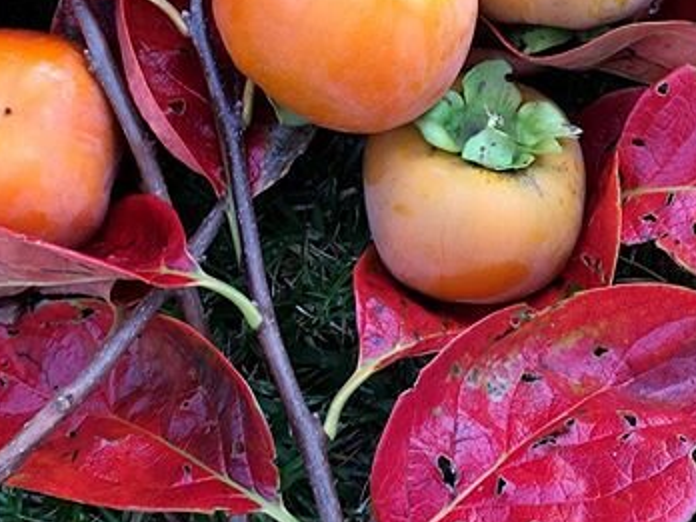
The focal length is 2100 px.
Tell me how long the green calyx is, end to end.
1.7 inches.

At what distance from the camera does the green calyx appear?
23.0 inches.

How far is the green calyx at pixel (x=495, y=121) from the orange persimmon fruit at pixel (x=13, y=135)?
5.2 inches.

